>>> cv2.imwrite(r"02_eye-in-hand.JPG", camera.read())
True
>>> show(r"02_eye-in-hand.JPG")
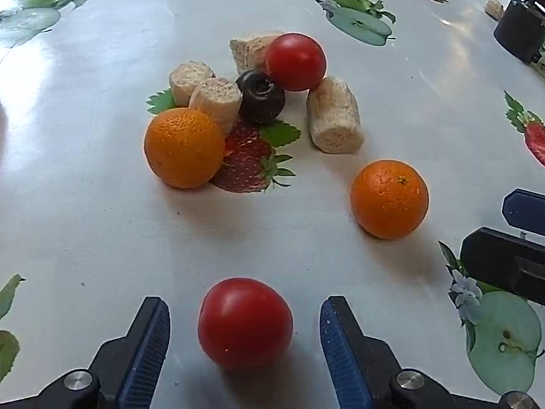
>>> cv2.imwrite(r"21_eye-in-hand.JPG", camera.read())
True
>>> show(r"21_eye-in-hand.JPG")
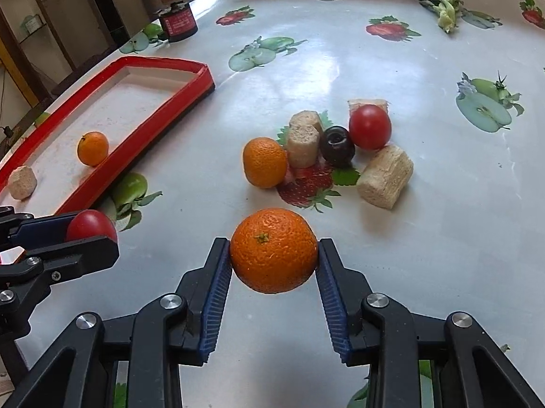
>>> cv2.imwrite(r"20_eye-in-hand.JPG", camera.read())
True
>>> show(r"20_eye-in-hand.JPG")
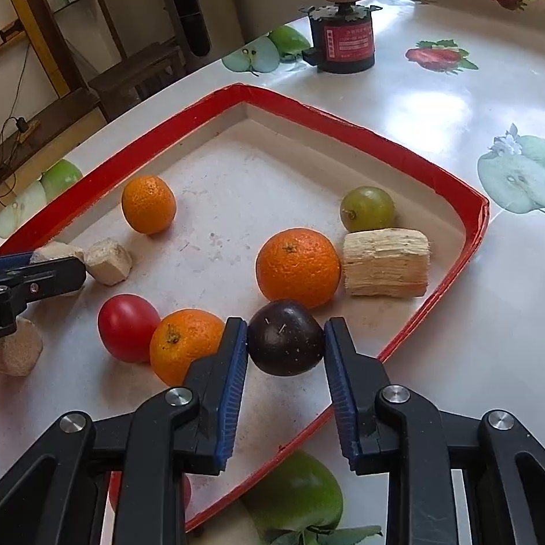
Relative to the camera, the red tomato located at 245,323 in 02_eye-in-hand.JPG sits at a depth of 12 cm.
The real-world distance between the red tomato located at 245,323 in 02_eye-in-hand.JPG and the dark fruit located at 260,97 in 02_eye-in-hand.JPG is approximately 11 cm.
